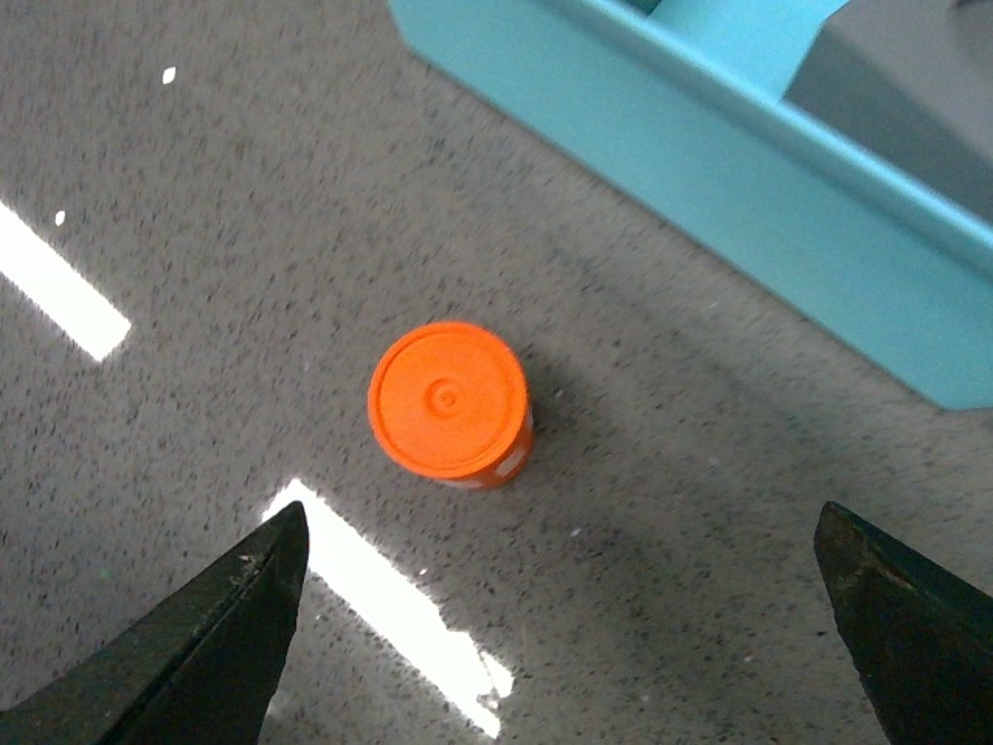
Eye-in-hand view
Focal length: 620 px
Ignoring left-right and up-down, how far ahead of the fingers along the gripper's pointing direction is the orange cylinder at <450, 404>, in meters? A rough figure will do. 0.07 meters forward.
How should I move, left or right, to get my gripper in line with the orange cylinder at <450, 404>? Left!
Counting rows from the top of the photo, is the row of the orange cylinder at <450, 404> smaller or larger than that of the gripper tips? Smaller.
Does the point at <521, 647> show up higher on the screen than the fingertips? No.
